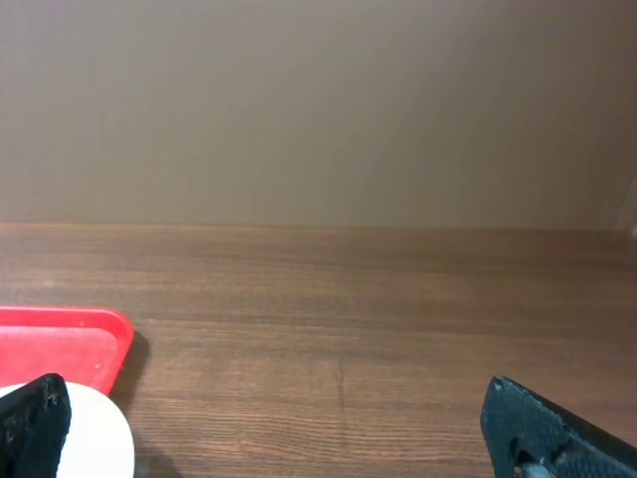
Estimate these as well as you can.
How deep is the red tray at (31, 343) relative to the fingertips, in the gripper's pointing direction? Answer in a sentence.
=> Looking down the gripper's axis, the fingertips are behind the red tray at (31, 343) by 23.3 centimetres.
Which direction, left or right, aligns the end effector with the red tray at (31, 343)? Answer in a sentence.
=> The lateral correction needed for the red tray at (31, 343) is to the left.
